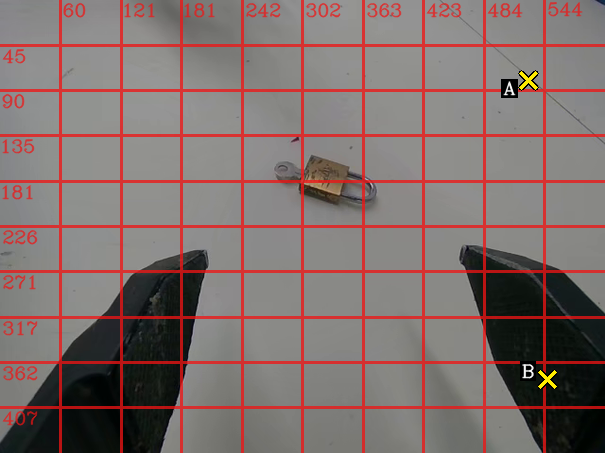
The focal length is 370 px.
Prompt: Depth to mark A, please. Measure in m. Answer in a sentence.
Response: The distance from the camera to mark A is 0.322m.

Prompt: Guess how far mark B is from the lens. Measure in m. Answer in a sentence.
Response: From the viewpoint of this photo, mark B is 0.067m away.

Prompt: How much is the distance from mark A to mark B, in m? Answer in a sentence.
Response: Mark B lies at a distance from mark A of about 0.337m.

